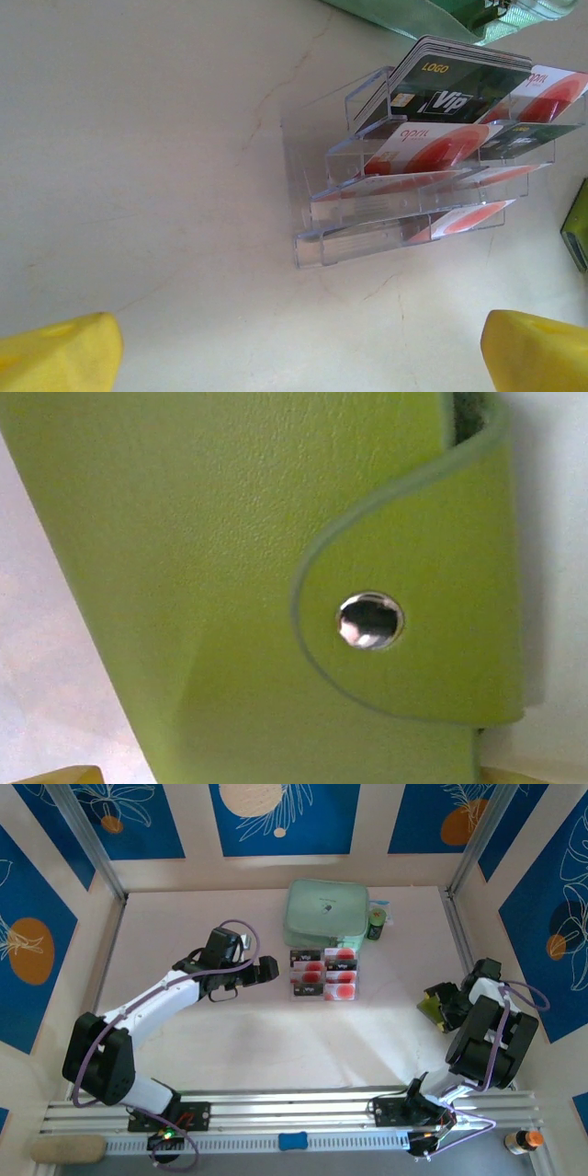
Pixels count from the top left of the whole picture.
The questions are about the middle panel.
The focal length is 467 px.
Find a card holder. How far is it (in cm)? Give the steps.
Position in the image: (233, 551)
Edges: (77, 601), (519, 601)
Span in pixels = 519 - 77 = 442 px
Actual span ~ 7.6 cm
Distance = focal length * actual span / span in pixels = 467 * 7.6 / 442 = 8.0 cm
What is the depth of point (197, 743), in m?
0.10
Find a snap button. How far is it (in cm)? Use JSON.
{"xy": [371, 621], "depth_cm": 7.0}
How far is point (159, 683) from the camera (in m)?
0.09
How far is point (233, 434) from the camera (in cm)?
6.6
